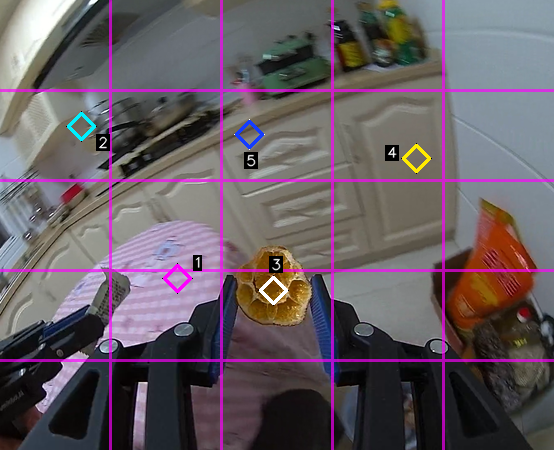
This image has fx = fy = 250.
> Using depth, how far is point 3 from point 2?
203.7 cm
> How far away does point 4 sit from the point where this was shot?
77.3 cm
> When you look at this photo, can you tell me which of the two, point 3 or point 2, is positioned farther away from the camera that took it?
point 2
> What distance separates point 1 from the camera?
36.5 cm
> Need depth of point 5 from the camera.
79.7 cm
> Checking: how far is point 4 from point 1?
81.8 cm
